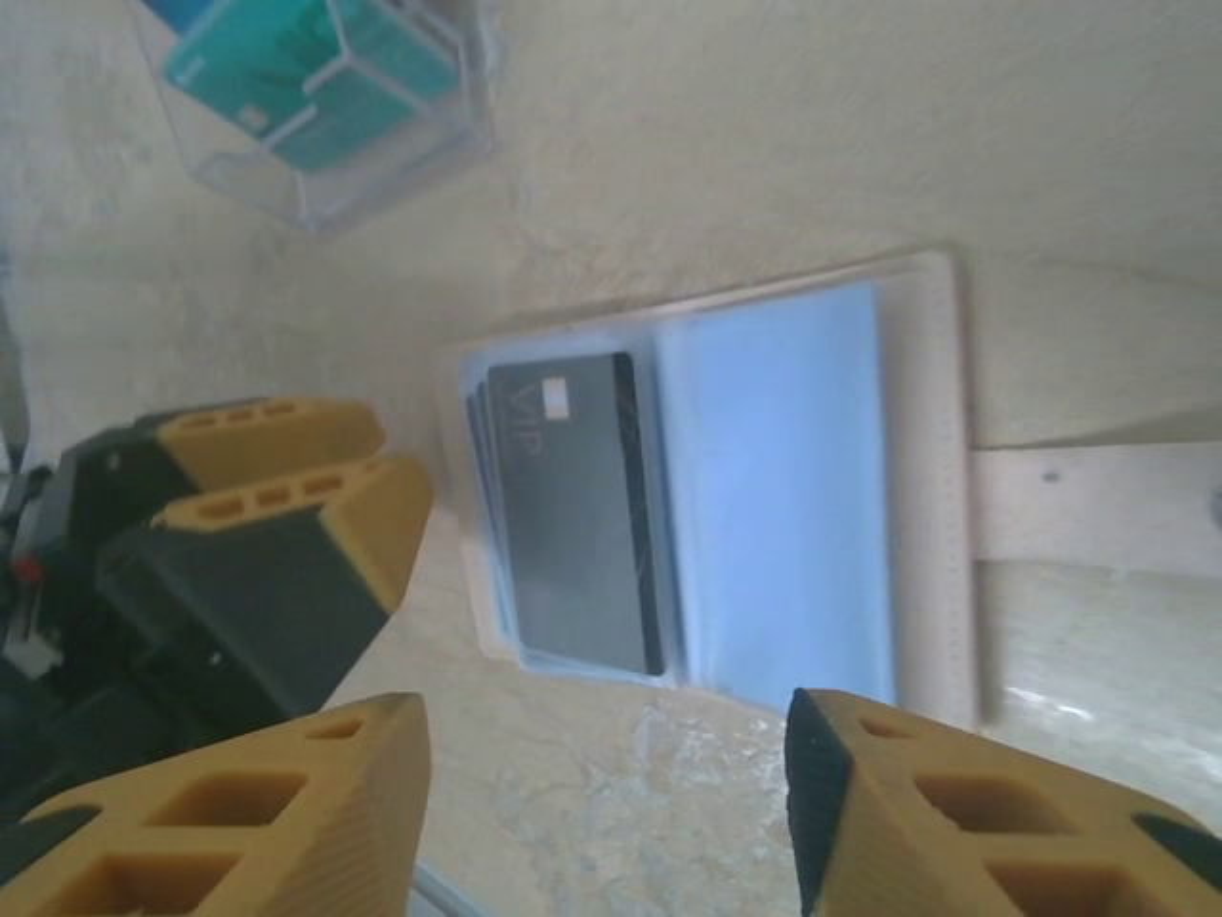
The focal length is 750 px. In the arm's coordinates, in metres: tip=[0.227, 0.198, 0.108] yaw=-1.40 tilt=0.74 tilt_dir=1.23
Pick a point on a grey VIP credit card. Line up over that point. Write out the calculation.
Grey VIP credit card: pixel (566, 463)
Where the gripper would land: (882, 560)
Gap right in the picture ~ -0.086 m
Gap up in the picture ~ 0.015 m
Picture right, in the arm's axes = (cos(yaw), sin(yaw)) = (cos(-1.40), sin(-1.40)) = (0.170, -0.985)
Picture up, in the arm's axes = (-sin(yaw), cos(yaw)) = (0.985, 0.170)
Move = gap right * picture right + gap up * picture up = -0.086 * (0.170, -0.985) + 0.015 * (0.985, 0.170) = (0.000, 0.087) m
New position = tip + move = (0.227, 0.198) + (0.000, 0.087) = (0.227, 0.285) m
Distance to move = sqrt(0.000**2 + 0.087**2) = 0.087 m
Lined up before the move (within 0.02 m)? 0.087 >= 0.02, so no
